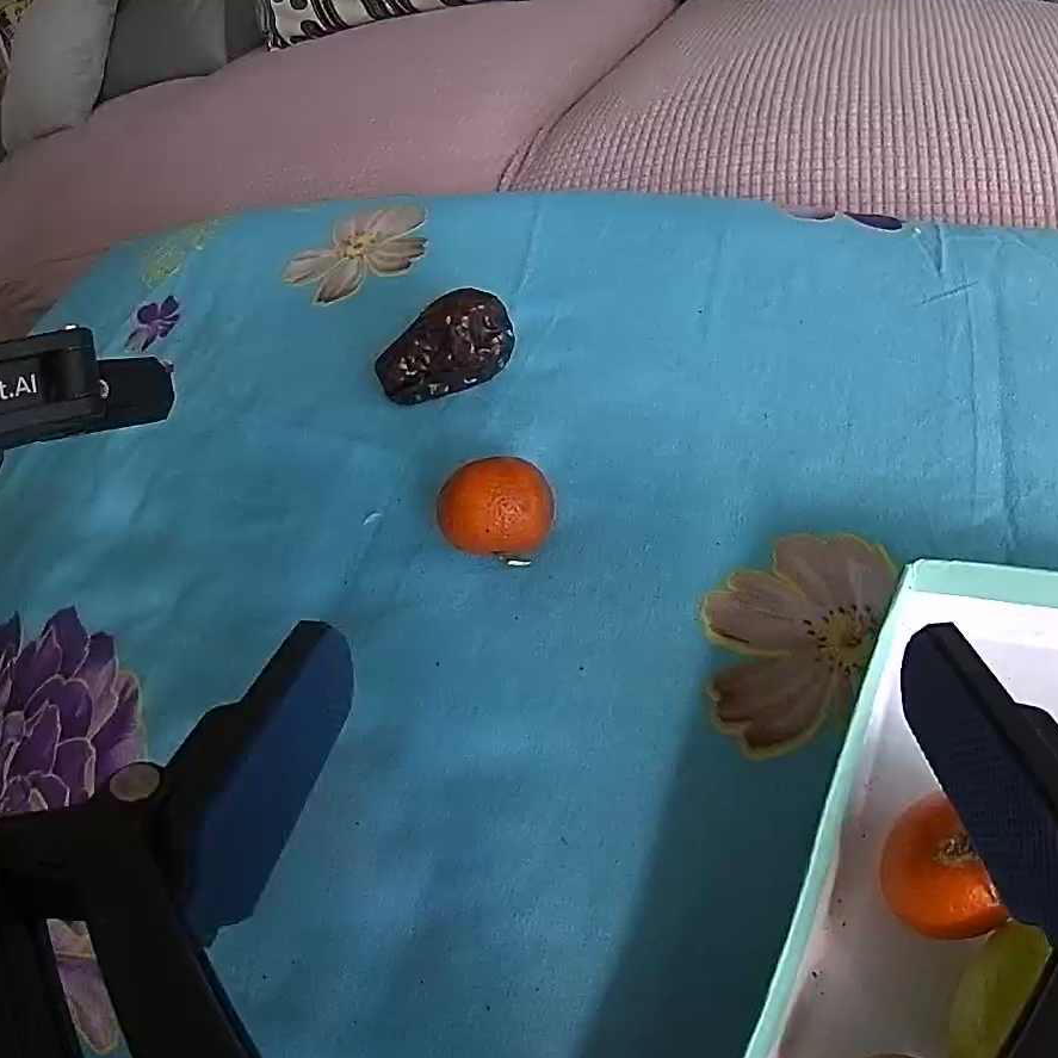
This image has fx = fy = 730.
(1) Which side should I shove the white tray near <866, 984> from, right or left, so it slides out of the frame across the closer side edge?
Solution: left
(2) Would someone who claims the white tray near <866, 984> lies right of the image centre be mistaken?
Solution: no
